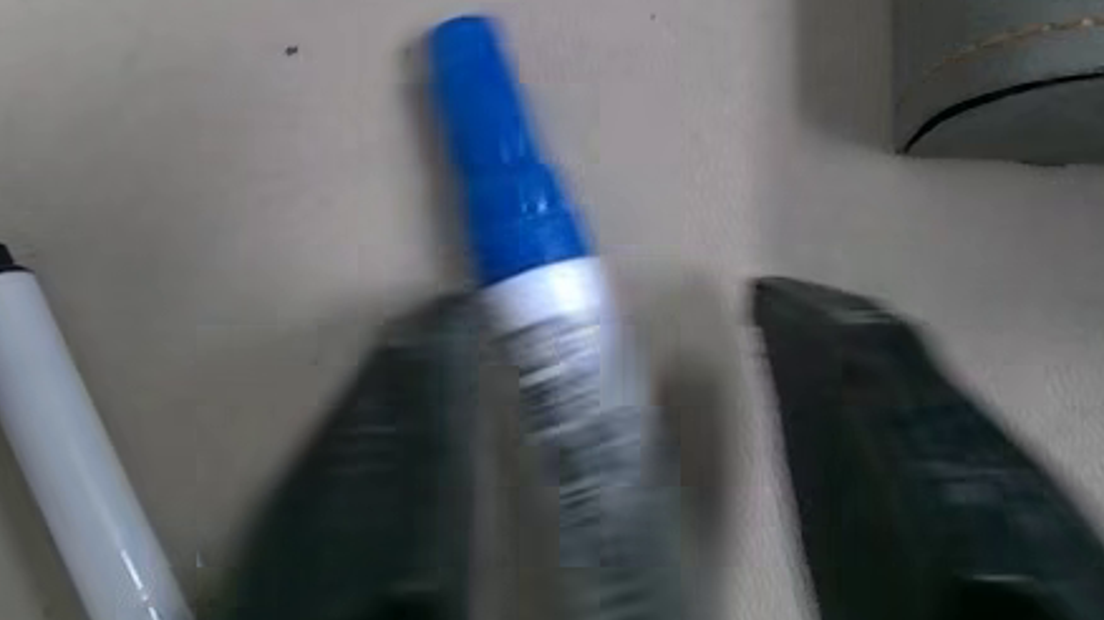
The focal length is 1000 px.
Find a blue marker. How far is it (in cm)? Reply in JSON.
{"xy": [545, 286], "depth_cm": 10.6}
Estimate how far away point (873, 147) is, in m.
0.115
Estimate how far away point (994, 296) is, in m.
0.109
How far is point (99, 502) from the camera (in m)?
0.105
